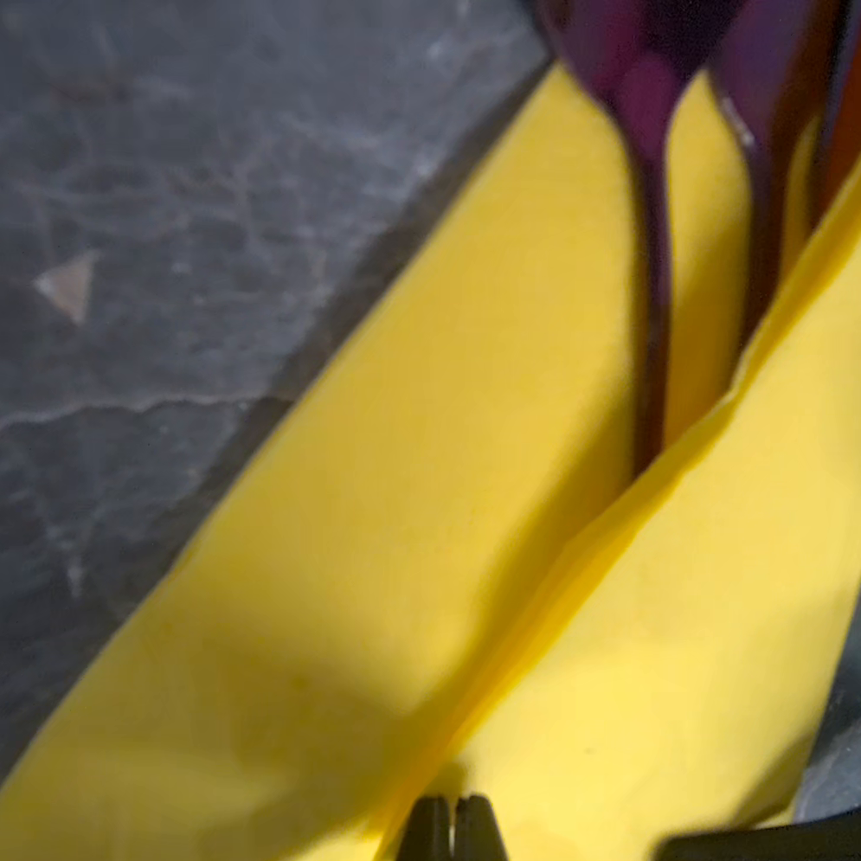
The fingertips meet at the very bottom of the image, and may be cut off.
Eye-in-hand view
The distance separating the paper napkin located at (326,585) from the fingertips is 0.047 m.
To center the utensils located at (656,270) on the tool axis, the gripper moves 0.029 m right and 0.079 m up.
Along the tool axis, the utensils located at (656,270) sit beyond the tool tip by 0.021 m.
